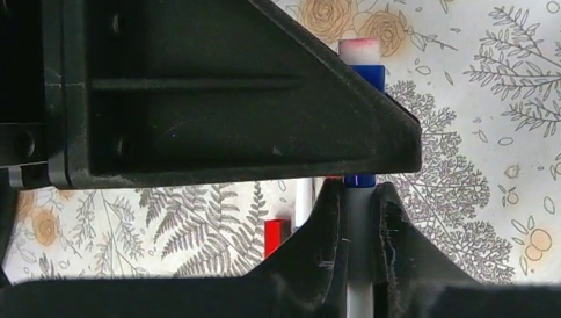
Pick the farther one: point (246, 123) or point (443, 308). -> Point (246, 123)
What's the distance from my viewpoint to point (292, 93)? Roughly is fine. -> 13 centimeters
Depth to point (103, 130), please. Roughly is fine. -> 13 centimeters
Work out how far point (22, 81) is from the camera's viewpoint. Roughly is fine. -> 12 centimeters
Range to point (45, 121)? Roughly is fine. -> 12 centimeters
